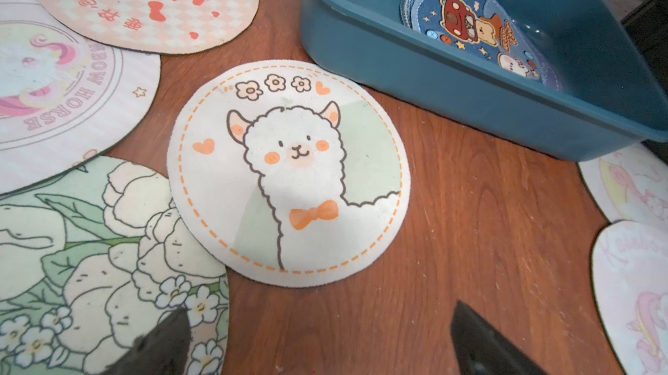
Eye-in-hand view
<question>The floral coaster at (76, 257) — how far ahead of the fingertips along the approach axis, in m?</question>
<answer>0.040 m.</answer>
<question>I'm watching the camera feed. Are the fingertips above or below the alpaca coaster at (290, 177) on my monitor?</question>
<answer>Below.</answer>
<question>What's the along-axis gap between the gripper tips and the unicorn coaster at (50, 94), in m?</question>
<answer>0.109 m.</answer>
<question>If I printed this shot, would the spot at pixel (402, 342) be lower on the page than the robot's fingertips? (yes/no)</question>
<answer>Yes.</answer>
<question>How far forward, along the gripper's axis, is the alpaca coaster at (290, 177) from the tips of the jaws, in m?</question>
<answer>0.101 m.</answer>
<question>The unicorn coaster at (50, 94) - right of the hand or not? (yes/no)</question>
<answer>No.</answer>
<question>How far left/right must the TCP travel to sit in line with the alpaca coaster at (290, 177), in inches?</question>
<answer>0.9 in to the left.</answer>
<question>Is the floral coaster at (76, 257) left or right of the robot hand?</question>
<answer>Left.</answer>
